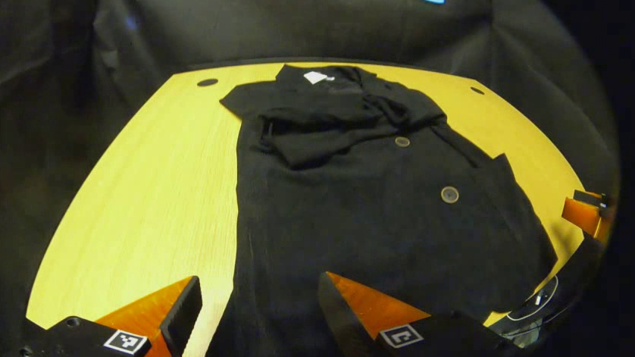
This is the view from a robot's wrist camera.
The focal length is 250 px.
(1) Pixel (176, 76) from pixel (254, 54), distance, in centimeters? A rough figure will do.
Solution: ~30 cm
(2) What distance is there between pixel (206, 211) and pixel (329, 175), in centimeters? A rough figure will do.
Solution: ~13 cm
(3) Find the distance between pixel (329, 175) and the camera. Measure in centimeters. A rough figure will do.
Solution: ~24 cm
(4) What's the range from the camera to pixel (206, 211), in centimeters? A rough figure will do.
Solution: ~21 cm
